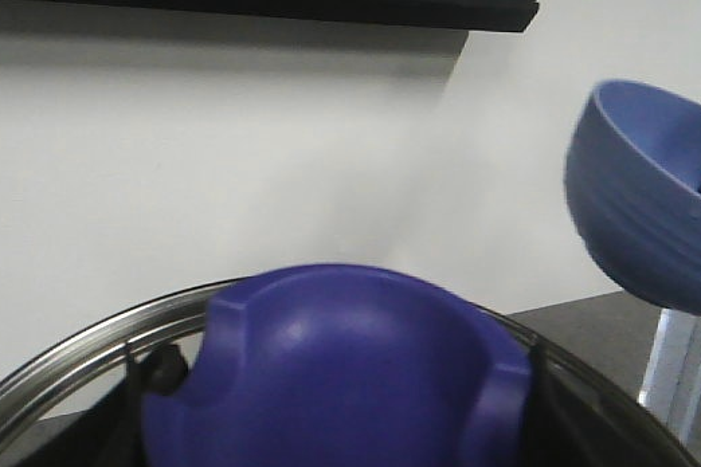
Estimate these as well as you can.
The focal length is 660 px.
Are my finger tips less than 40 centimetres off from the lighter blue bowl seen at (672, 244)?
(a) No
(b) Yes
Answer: b
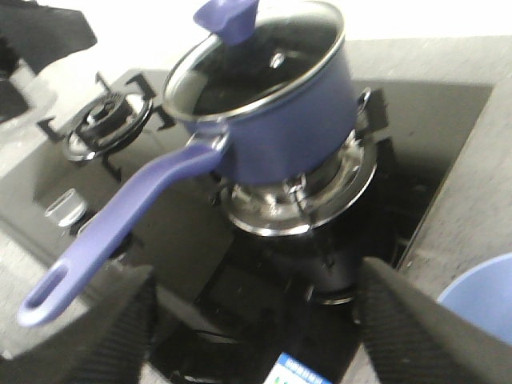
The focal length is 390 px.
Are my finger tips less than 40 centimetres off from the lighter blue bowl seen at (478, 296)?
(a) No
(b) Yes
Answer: b
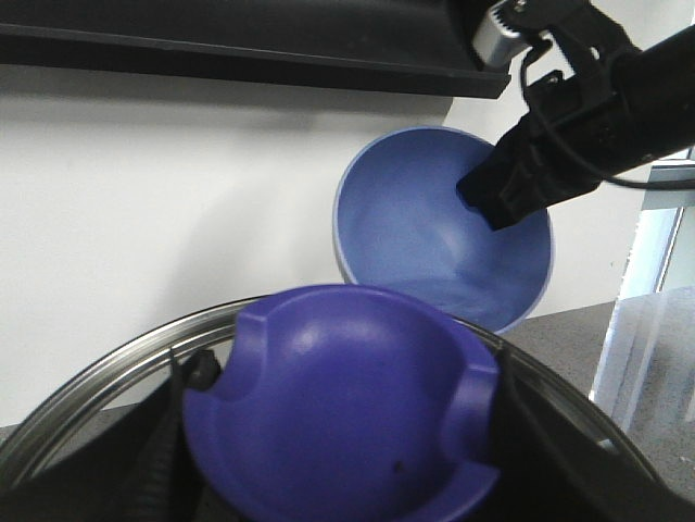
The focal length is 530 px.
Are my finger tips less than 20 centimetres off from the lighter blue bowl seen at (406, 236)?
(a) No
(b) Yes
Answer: a
